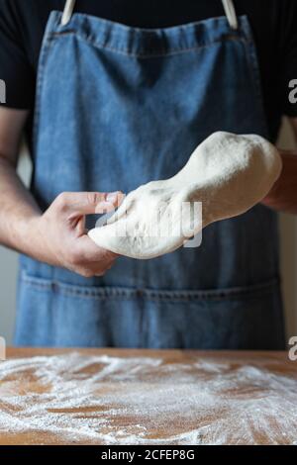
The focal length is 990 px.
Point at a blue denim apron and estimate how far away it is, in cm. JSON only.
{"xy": [131, 145], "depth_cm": 163.5}
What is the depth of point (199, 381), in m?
1.552
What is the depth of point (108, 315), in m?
1.734
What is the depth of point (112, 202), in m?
1.336
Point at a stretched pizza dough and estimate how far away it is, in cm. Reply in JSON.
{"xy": [197, 181], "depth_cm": 136.5}
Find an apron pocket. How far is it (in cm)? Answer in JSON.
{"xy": [148, 317], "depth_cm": 173.6}
